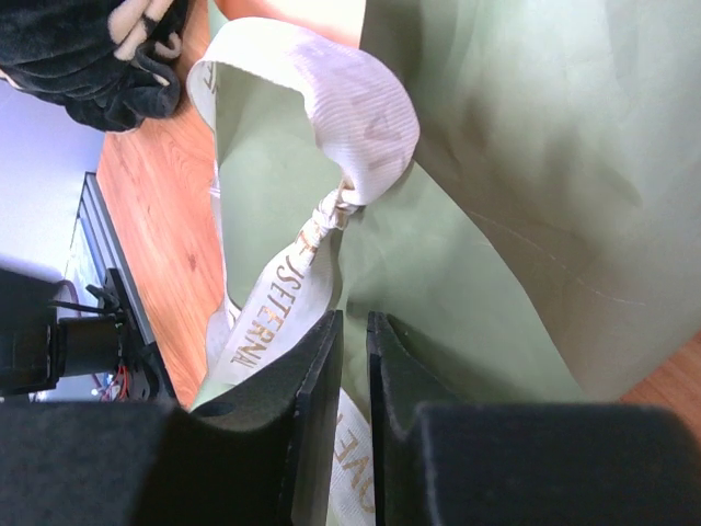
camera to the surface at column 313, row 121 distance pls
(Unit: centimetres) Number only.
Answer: 11.4
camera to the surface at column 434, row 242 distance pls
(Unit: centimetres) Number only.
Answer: 12.2
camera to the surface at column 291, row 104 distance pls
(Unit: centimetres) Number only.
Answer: 14.6
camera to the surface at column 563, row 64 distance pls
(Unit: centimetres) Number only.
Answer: 10.3
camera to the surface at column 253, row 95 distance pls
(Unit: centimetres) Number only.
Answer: 15.5
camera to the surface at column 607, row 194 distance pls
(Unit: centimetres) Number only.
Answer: 10.5
